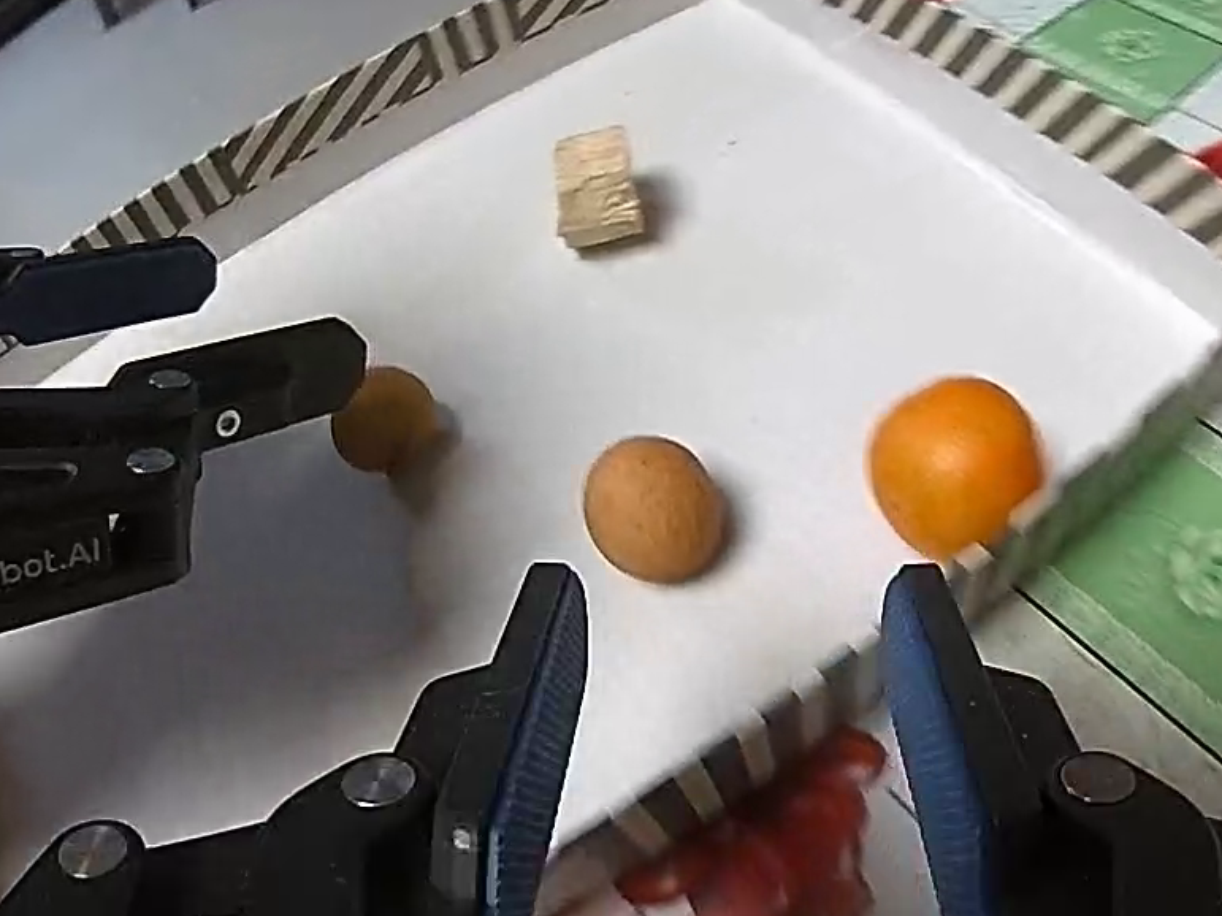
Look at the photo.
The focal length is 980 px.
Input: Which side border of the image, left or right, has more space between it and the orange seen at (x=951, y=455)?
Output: Left.
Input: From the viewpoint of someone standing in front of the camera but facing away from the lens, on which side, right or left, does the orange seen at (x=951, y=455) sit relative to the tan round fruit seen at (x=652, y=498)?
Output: Right.
